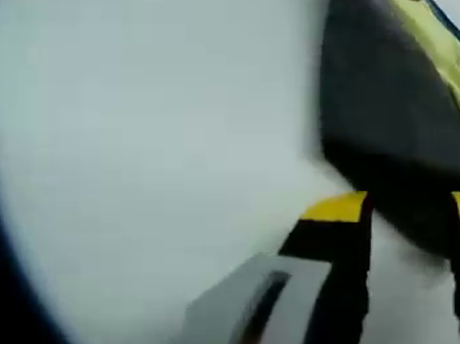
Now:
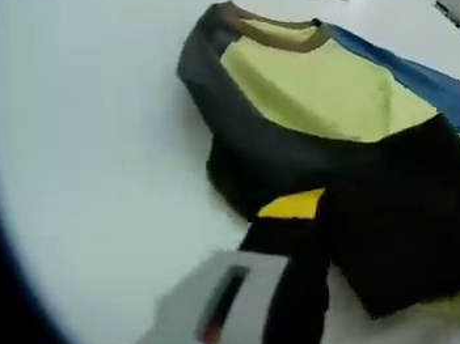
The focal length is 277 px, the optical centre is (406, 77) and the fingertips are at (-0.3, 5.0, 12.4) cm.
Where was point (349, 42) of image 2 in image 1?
[435, 10]
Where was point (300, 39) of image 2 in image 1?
out of view
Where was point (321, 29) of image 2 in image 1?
out of view
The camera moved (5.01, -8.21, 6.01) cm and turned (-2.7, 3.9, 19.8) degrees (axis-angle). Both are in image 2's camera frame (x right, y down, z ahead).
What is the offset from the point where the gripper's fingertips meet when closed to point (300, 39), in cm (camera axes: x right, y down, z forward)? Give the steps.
Match in image 1: out of view, so can't triangulate
Estimated depth: about 29.5 cm
Right of the camera: about -12.0 cm
Down from the camera: about -4.3 cm
From the fingertips = (right, down, depth) - fingertips = (-12.0, -4.3, 29.5) - (-0.3, 5.0, 12.4) = (-11.7, -9.3, 17.1) cm
If I closed now, would that point be between the fingertips? no
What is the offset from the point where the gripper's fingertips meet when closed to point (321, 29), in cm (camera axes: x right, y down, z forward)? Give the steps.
Match in image 1: out of view, so can't triangulate
Estimated depth: about 33.5 cm
Right of the camera: about -10.8 cm
Down from the camera: about -6.1 cm
From the fingertips = (right, down, depth) - fingertips = (-10.8, -6.1, 33.5) - (-0.3, 5.0, 12.4) = (-10.5, -11.1, 21.1) cm
If I closed now, would that point be between the fingertips? no
